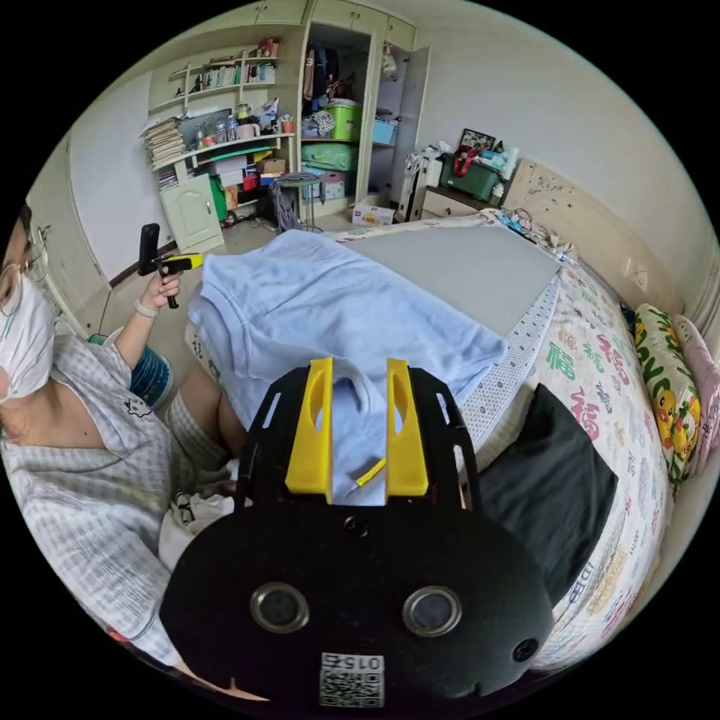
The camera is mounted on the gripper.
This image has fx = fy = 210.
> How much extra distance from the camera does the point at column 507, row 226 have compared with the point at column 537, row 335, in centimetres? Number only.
80.1
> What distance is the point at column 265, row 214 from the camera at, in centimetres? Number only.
206.7
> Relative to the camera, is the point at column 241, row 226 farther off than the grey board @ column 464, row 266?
Yep
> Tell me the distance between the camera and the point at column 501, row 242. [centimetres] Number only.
90.3
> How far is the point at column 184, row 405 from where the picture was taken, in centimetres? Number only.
57.3
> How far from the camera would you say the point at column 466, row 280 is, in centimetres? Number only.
54.1
